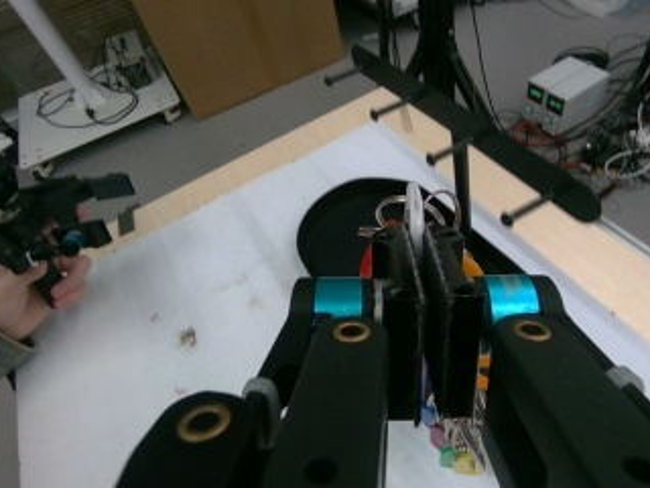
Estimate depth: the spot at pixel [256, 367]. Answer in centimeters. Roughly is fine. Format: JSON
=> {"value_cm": 42}
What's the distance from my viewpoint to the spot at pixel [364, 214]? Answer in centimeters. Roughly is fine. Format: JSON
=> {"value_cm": 50}
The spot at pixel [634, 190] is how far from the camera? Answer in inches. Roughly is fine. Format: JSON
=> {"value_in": 48}
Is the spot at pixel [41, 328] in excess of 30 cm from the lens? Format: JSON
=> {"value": true}
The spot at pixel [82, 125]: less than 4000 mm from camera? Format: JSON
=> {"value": true}
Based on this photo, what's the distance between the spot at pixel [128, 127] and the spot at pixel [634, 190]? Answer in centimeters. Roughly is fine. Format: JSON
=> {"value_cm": 200}
